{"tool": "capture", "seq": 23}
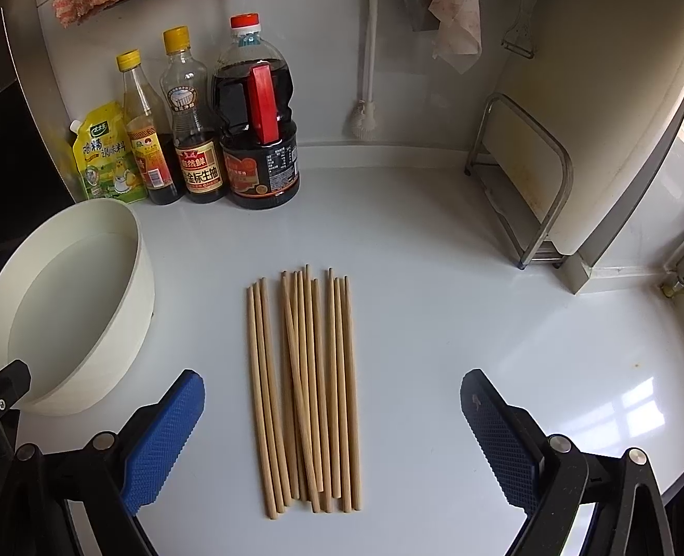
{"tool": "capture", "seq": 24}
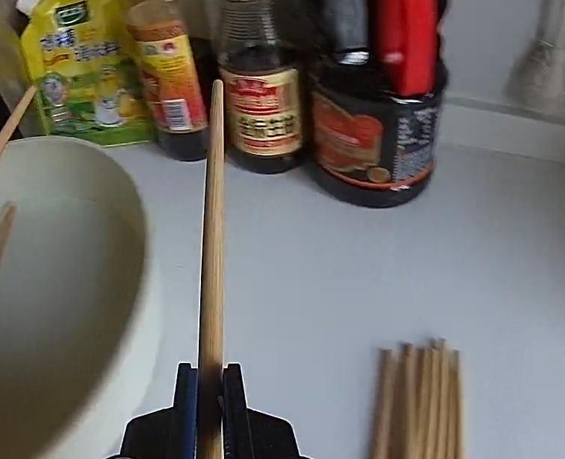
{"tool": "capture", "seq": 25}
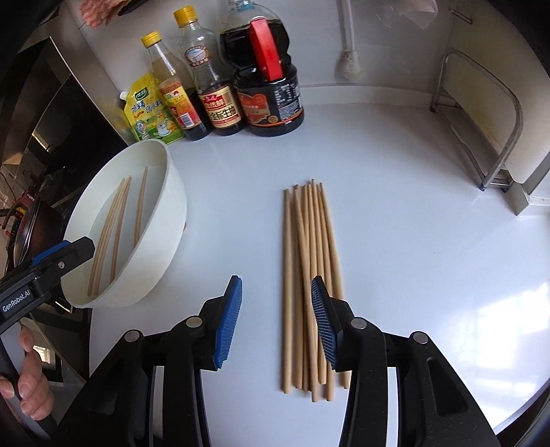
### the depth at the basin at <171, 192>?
about 9.1 inches

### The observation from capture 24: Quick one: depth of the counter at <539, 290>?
about 11.7 inches

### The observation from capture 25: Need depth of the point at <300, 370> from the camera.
about 6.9 inches

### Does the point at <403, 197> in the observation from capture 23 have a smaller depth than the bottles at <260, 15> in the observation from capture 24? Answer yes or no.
no

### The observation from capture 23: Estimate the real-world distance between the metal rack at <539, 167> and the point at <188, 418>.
about 16.4 inches

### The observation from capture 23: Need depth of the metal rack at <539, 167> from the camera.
about 12.7 inches

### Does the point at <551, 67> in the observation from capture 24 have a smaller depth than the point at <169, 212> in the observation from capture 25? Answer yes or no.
no

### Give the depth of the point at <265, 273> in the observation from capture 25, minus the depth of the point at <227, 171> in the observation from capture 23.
-6.4 inches

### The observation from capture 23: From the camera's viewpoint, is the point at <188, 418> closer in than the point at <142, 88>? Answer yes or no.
yes

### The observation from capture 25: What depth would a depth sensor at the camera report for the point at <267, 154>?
about 12.3 inches

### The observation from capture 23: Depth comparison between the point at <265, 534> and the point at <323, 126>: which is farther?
the point at <323, 126>

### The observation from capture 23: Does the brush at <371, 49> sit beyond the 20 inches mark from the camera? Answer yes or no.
no

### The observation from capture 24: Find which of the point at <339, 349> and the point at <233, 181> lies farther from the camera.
the point at <233, 181>

